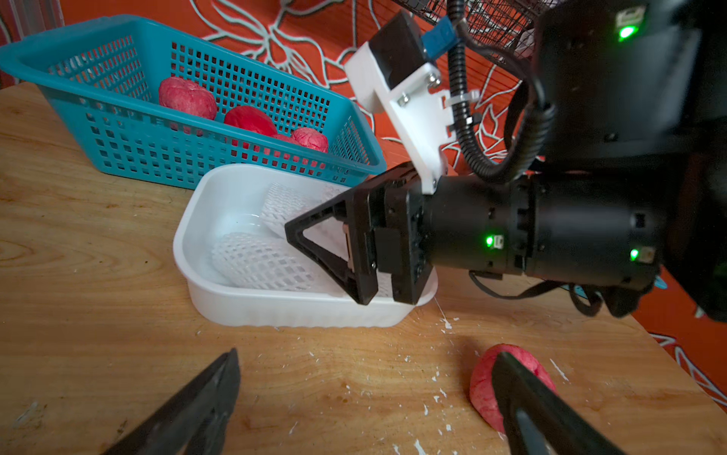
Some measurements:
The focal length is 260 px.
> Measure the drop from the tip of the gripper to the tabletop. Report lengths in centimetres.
14.1
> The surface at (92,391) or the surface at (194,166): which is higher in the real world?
surface at (194,166)
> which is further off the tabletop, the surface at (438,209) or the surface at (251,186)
surface at (438,209)
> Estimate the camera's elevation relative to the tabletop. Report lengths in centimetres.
23.1
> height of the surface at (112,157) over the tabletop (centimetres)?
3.0
